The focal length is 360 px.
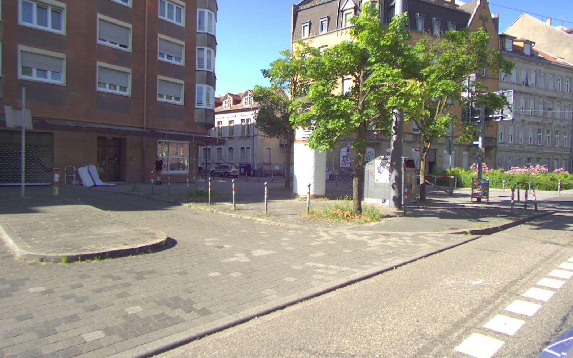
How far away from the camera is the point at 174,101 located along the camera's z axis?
24704 millimetres

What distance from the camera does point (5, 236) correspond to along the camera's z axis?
652 centimetres

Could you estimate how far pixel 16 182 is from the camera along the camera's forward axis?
1826 cm

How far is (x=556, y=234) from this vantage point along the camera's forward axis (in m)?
9.17

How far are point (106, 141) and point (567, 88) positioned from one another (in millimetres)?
55203

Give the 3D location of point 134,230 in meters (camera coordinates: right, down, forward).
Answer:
(-3.13, 1.01, 7.25)

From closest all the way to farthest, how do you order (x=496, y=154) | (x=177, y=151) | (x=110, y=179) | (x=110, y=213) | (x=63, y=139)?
(x=110, y=213) < (x=63, y=139) < (x=110, y=179) < (x=177, y=151) < (x=496, y=154)

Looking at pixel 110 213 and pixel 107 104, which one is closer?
pixel 110 213

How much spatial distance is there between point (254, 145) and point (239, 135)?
3.04 metres

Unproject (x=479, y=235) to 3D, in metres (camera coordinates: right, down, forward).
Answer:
(4.61, 1.30, 8.89)

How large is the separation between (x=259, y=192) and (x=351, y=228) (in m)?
8.62

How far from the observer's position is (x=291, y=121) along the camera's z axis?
11.2m

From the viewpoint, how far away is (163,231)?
738 cm

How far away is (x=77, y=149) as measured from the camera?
65.1ft

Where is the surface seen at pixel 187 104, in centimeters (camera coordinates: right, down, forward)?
(-718, -519, 2544)

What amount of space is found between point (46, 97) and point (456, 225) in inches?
797

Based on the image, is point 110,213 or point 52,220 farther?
point 110,213

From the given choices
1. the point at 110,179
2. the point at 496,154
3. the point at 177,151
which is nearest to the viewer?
the point at 110,179

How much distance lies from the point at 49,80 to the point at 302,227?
58.2ft

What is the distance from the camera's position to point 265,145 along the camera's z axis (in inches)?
1775

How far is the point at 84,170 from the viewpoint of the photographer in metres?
18.4

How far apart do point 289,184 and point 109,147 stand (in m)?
13.4

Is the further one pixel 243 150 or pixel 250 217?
pixel 243 150
